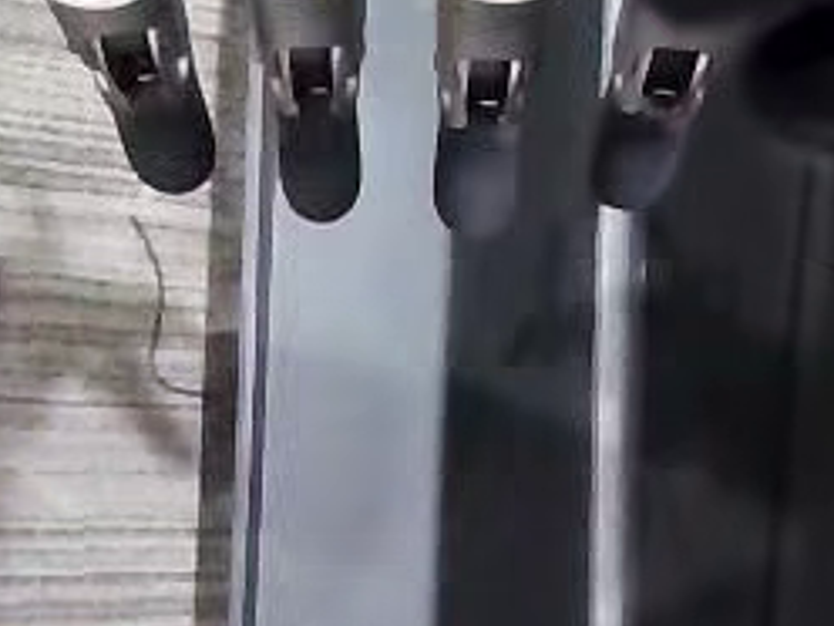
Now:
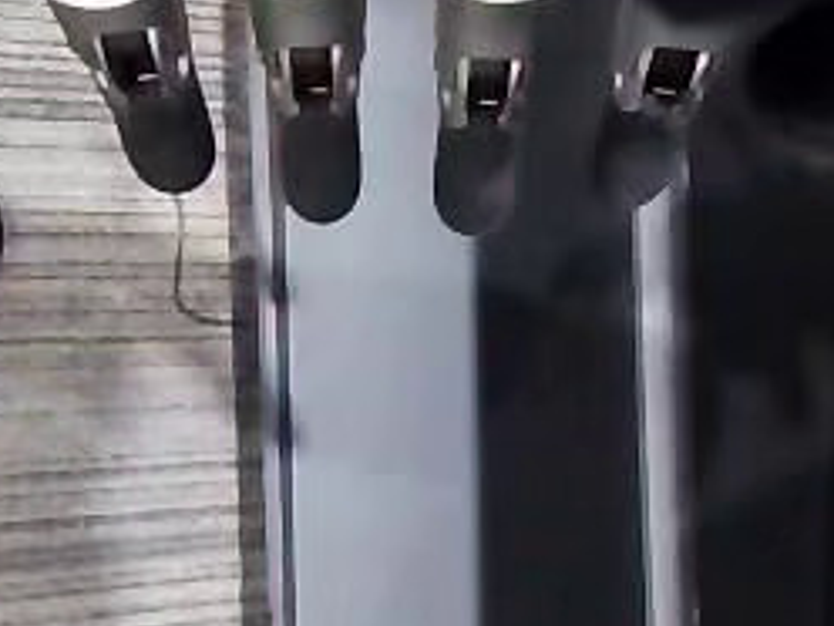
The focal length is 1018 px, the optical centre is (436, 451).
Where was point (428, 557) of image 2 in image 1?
out of view
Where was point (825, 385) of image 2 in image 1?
[765, 489]
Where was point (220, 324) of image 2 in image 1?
[191, 395]
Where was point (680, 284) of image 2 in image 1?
[637, 387]
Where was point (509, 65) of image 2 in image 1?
on the gripper
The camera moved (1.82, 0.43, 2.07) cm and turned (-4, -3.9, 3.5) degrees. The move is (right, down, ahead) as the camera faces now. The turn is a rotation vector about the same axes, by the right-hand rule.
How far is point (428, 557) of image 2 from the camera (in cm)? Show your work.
Same point in image 1: out of view, so can't triangulate
Estimated depth ≈ 49.9 cm
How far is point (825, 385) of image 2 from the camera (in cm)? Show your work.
Same point in image 1: (765, 489)
Lens distortion: small
Without the rotation = (765, 489) rotated by (4, 3.9, -3.5) degrees = (843, 395)
Parallax in x = 843 − 825 = 18 px
Pixels from centre = 843 − 436 = 407 px
Depth = (focal length × move right − pixels from centre × move ahead) / parallax = (1018 × 1.82 − 407 × 2.07) / 18 = (1852.76 − 842.49) / 18 = 1010.27 / 18 = 56.1 cm
